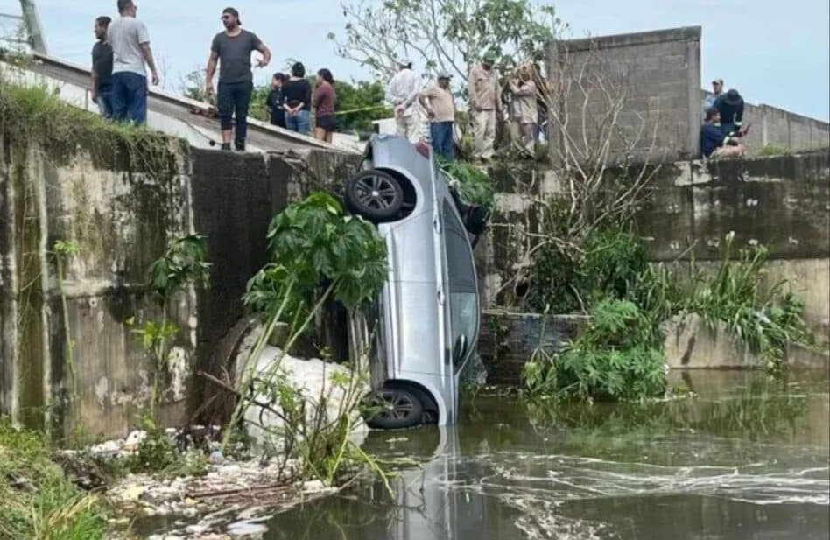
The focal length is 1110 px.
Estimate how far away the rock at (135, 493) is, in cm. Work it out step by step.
Endpoints: (122, 493), (144, 493)
Physical span ≈ 12.9 cm
Apparent span = 144 - 122 = 22 px
Depth = focal length × physical span / apparent span = 1110 × 12.9 / 22 = 650.9 cm
